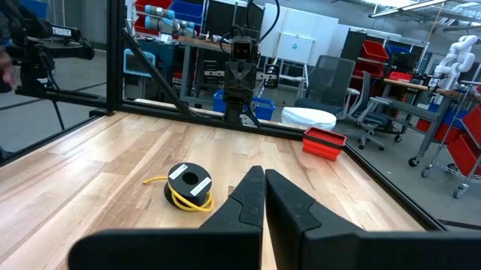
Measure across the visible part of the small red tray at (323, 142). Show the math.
Actual size ≈ 10.2 cm
Edges: (304, 137), (341, 149)
Size in the image = √((341 − 304)² + (149 − 137)²) = 39 px
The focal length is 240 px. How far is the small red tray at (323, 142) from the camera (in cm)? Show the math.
Distance = focal length × actual size / size in the image = 240 × 10.2 / 39 = 62.8 cm
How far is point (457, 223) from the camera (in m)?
1.960
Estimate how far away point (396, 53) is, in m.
4.172
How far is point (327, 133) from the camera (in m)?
0.754
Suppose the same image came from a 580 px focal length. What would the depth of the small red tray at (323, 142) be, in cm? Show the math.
Distance = focal length × actual size / size in the image = 580 × 10.2 / 39 = 151.7 cm
